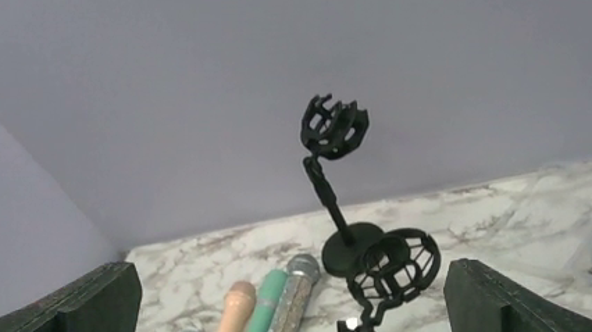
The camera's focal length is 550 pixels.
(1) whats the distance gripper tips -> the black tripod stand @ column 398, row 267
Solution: Roughly 0.394 meters.
